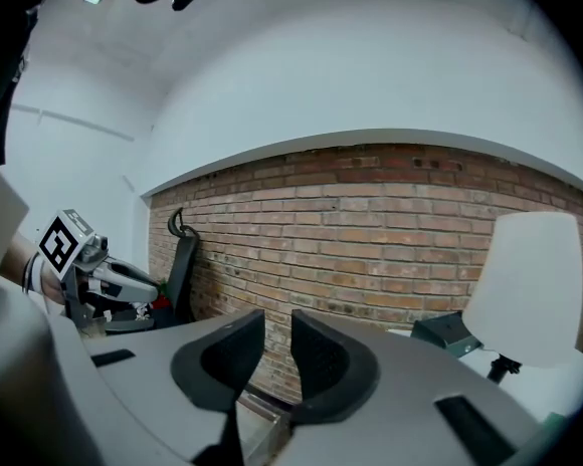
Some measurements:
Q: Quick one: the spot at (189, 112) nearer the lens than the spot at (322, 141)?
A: nope
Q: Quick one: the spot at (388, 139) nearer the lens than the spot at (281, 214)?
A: yep
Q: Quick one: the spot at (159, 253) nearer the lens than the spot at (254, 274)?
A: nope
